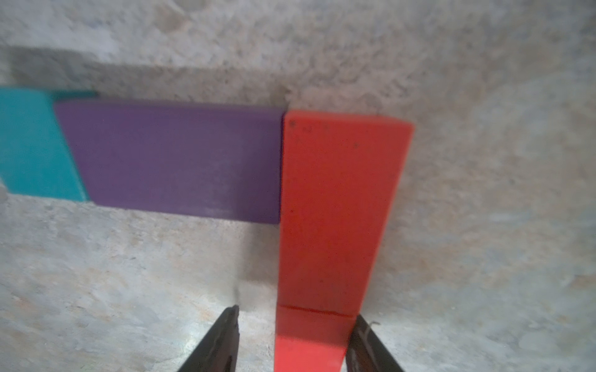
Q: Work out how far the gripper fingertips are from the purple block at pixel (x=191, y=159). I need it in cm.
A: 8 cm
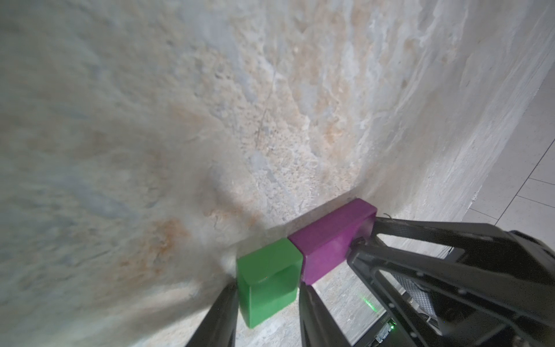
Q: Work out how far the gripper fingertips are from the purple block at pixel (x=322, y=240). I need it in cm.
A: 4 cm
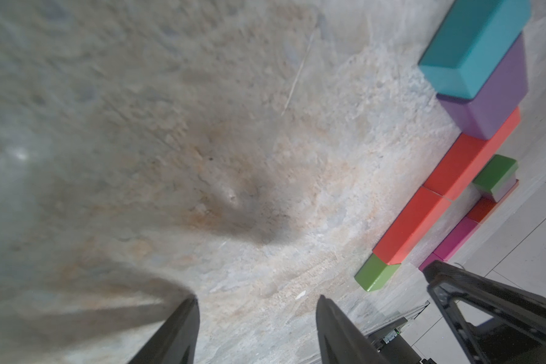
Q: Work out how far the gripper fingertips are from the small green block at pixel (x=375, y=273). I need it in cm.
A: 12 cm
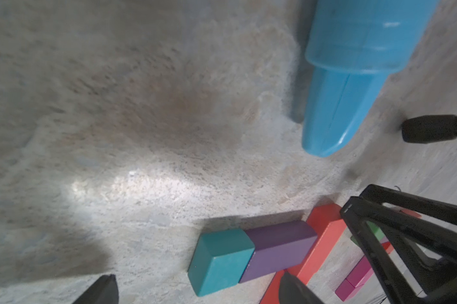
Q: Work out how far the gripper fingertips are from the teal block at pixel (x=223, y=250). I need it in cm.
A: 2 cm
